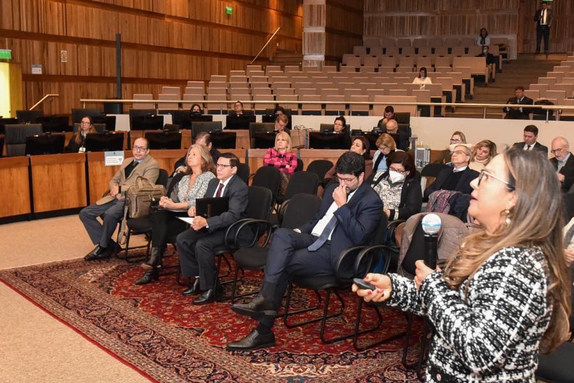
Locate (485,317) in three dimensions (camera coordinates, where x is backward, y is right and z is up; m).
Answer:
(-1.48, 0.45, -0.29)

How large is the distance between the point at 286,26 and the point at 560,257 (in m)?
22.5

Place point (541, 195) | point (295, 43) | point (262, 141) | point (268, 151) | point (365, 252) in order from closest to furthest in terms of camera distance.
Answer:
point (541, 195) → point (365, 252) → point (268, 151) → point (262, 141) → point (295, 43)

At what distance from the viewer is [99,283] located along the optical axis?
5.67 meters

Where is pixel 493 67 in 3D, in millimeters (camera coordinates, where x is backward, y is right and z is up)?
(-18131, 5807, 3475)

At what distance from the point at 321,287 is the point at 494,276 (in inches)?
108

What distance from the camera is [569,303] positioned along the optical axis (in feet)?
5.41

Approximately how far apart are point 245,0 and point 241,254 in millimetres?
17049

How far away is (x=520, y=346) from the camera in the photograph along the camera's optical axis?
1.53 m

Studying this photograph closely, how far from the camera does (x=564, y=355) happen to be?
2.98m

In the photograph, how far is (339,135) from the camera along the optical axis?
9.05m

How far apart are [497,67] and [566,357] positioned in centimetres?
1724

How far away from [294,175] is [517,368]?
4.51m

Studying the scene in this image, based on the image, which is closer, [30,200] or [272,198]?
[272,198]

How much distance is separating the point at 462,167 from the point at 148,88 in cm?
1247

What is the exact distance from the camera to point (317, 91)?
47.8ft

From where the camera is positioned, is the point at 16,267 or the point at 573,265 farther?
the point at 16,267

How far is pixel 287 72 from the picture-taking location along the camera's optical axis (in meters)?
16.6

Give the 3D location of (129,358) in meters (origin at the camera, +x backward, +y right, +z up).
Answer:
(-4.10, -0.97, -1.03)

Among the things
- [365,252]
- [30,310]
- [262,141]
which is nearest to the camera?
[365,252]

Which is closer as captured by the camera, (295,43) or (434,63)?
(434,63)

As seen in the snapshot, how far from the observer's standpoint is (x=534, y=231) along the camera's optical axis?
5.00 ft

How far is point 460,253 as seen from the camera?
166 centimetres
